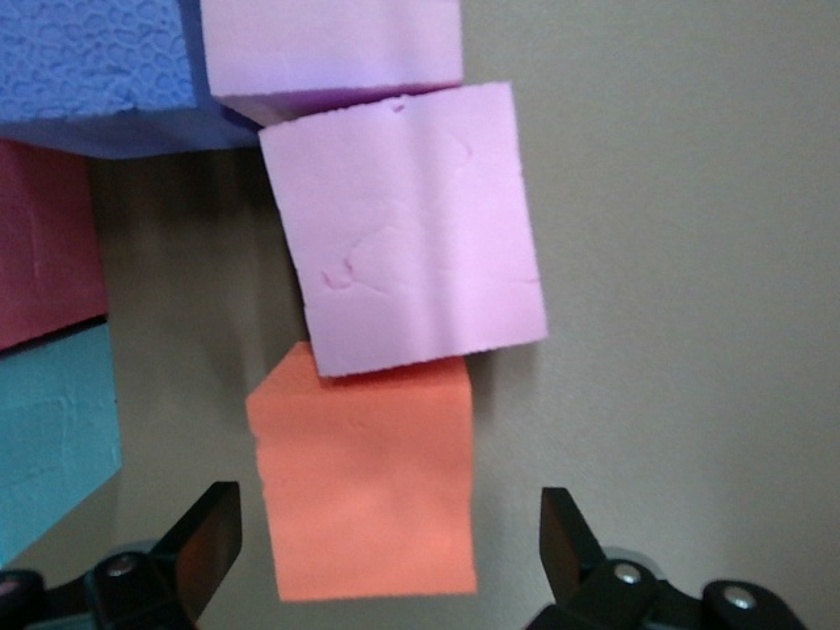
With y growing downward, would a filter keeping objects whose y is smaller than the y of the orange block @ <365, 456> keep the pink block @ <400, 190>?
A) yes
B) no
A)
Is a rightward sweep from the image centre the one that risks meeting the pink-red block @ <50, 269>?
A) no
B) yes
A)
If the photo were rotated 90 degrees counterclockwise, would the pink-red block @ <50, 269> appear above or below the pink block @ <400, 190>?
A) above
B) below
B)
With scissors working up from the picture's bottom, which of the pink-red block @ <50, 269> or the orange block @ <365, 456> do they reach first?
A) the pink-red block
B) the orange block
B)
